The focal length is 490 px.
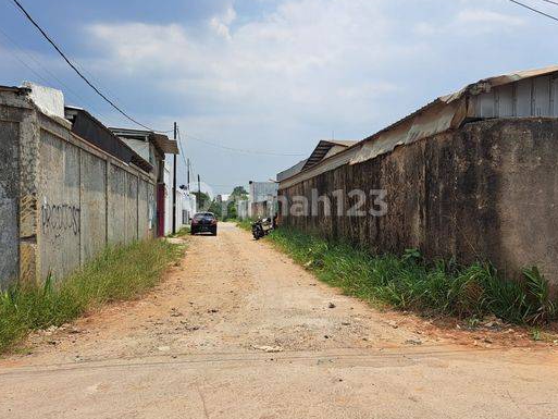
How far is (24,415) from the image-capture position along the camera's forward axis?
3.46 metres

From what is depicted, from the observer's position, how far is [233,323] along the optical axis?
6302 millimetres

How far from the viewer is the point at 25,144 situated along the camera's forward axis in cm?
595

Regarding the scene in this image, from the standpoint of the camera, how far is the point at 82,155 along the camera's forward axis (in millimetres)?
8515

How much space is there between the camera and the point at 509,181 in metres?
6.41

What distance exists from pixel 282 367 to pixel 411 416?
4.69 ft

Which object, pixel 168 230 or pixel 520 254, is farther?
pixel 168 230

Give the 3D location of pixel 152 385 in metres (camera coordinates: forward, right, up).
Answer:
(4.06, -1.04, -1.46)

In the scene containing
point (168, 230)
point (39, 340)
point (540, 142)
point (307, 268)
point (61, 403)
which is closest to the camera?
point (61, 403)

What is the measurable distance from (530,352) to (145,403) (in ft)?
13.0

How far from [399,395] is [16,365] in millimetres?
3487

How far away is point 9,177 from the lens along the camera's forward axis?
19.4 ft

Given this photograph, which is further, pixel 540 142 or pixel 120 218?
pixel 120 218

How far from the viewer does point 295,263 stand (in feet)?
42.9

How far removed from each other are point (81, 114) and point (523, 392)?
9.65 m

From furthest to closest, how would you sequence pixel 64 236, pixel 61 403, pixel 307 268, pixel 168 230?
pixel 168 230, pixel 307 268, pixel 64 236, pixel 61 403

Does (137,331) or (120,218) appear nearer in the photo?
(137,331)

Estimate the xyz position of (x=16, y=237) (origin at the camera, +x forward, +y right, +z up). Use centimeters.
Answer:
(598, -320, -34)

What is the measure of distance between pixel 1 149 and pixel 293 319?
4.19m

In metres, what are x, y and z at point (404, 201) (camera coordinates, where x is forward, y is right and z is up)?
(9.04, 2.33, 0.14)

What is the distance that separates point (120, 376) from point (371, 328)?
10.2 feet

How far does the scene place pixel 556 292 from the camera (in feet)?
20.8

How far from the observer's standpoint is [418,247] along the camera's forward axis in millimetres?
8424
